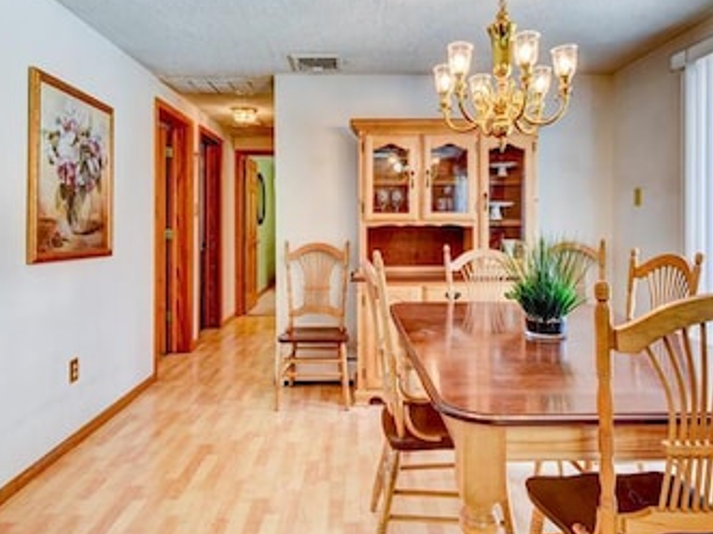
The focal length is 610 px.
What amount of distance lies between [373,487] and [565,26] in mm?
2511

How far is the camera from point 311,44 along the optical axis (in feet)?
11.4

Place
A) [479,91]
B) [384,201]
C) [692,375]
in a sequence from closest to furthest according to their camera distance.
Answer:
1. [692,375]
2. [479,91]
3. [384,201]

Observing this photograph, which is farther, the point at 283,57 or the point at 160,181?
the point at 160,181

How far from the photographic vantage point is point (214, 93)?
477cm

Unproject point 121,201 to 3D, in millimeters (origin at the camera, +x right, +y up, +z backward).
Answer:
(-1426, 406, -3657)

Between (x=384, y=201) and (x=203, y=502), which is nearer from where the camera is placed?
(x=203, y=502)

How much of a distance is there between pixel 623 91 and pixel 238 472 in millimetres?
3357

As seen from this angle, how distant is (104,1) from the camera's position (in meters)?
2.78

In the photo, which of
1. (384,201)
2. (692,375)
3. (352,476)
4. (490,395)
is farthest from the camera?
(384,201)

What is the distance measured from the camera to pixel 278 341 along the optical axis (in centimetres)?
396

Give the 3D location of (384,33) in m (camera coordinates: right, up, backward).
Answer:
(0.16, 1.30, -3.27)

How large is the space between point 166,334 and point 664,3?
432 centimetres

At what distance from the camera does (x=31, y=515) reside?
7.94ft

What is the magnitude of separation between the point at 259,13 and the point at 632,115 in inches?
98.2

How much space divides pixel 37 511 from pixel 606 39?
363cm

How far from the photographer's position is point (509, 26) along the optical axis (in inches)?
86.1

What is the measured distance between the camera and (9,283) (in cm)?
252

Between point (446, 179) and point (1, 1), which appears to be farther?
point (446, 179)

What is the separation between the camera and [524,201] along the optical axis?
12.8ft

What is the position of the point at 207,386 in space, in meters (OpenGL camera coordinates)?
(-1.02, -0.81, -4.22)

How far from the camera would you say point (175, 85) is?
446cm

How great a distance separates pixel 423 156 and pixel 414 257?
0.79 meters
